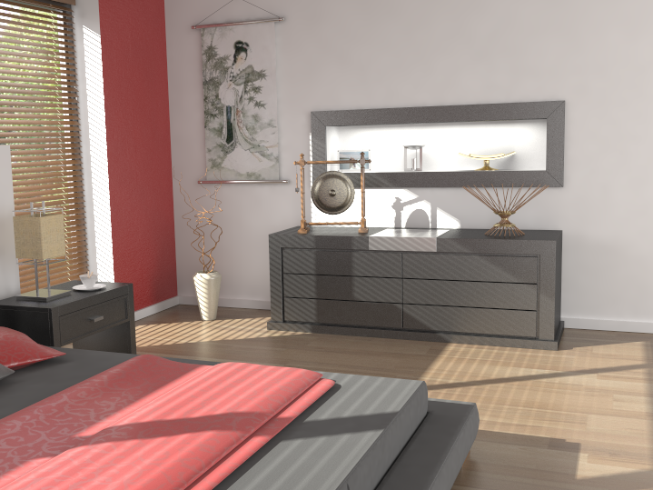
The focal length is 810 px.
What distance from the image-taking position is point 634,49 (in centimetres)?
472

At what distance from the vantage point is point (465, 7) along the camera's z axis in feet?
16.4

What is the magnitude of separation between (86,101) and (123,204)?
701 millimetres

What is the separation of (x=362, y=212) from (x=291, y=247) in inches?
19.9

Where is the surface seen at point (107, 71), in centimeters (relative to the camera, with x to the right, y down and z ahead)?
(-139, -110, 505)

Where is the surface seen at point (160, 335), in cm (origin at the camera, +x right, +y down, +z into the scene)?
(-104, 57, 496)

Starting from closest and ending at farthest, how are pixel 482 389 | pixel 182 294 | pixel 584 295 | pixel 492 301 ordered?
pixel 482 389
pixel 492 301
pixel 584 295
pixel 182 294

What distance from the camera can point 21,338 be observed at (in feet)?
10.5

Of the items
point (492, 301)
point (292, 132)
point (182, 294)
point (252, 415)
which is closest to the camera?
point (252, 415)

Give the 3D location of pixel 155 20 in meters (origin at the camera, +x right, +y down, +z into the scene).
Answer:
(-1.19, -1.57, 5.57)

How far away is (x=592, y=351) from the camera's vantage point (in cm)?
448

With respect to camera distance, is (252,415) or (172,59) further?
(172,59)

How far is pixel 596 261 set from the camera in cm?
493

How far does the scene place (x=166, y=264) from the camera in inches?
228

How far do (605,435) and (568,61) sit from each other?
8.05ft

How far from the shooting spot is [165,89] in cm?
572

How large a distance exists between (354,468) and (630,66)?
346 centimetres

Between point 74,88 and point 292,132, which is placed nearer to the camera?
point 74,88

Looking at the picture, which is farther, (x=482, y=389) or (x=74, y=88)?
(x=74, y=88)

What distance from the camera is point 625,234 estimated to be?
486cm

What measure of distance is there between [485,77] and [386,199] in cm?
98

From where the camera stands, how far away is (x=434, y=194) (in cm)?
521

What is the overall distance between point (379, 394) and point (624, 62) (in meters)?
2.93
